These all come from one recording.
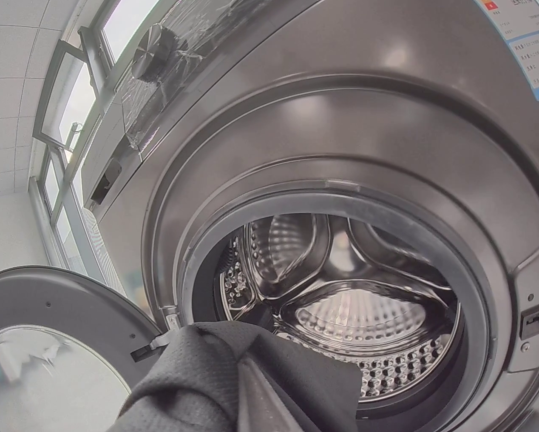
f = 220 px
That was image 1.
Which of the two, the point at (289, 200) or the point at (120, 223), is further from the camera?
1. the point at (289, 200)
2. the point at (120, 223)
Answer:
2.
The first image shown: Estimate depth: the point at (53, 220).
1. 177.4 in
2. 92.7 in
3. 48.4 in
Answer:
2.
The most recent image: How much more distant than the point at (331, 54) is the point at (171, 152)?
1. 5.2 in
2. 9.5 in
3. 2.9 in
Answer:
3.
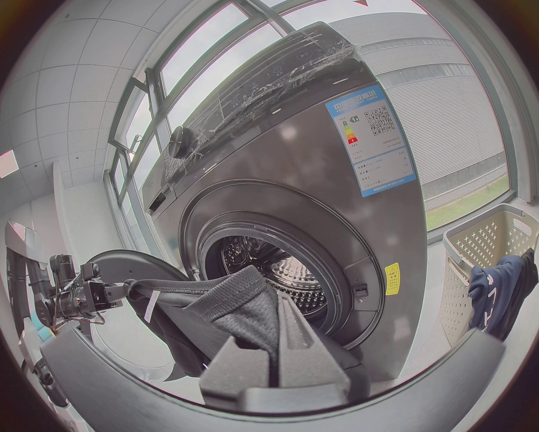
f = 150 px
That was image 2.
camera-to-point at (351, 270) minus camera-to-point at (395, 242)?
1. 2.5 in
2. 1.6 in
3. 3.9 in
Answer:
2.
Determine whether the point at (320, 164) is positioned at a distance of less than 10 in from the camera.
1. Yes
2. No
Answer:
1.
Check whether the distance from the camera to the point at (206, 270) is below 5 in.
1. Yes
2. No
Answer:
2.
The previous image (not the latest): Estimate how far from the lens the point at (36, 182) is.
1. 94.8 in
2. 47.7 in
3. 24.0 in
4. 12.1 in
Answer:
1.
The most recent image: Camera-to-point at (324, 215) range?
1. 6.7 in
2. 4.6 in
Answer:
1.
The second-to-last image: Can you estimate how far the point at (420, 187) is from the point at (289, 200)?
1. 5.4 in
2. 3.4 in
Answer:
2.
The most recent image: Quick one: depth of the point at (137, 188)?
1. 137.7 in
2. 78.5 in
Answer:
2.
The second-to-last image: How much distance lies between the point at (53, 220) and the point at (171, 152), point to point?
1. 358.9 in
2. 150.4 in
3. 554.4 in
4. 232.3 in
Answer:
2.
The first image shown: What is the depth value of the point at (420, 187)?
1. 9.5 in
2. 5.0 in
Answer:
2.
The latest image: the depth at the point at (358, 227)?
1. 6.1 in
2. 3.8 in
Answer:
1.
